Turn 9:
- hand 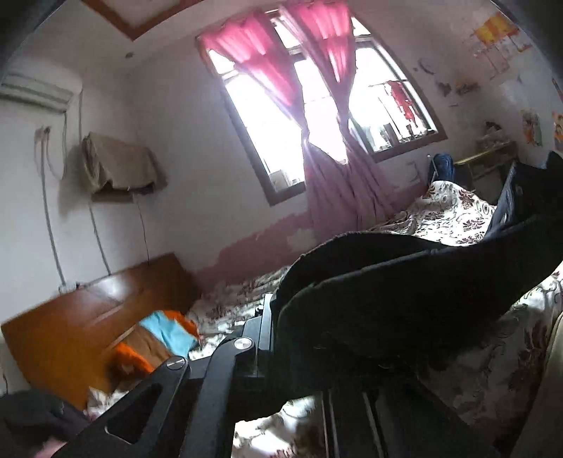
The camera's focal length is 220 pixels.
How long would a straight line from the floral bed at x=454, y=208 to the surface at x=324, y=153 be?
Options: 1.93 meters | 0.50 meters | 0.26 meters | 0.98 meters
0.98 meters

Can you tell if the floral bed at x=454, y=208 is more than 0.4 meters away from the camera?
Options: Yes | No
Yes

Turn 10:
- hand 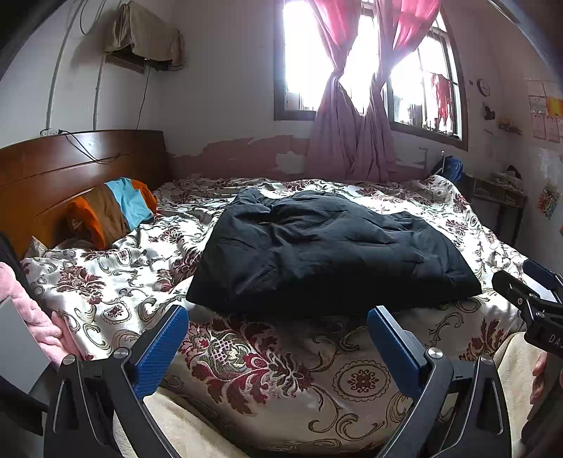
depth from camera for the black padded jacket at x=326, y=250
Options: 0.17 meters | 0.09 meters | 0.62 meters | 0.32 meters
0.32 meters

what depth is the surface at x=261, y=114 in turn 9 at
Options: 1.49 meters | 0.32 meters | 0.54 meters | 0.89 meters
1.49 meters

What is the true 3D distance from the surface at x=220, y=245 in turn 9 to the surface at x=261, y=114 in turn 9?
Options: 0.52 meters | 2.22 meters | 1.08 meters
1.08 meters

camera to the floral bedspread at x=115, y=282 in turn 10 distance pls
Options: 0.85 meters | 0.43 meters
0.43 meters

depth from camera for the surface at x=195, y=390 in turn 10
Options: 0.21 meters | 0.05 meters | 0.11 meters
0.21 meters

